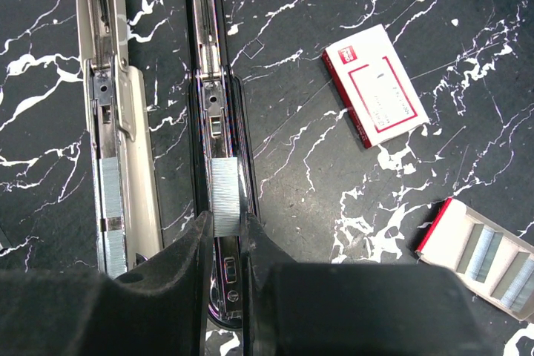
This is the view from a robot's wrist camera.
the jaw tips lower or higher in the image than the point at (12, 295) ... Higher.
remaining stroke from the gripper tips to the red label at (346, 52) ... 106 millimetres.
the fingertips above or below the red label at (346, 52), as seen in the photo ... Below.
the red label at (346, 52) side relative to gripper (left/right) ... Right.
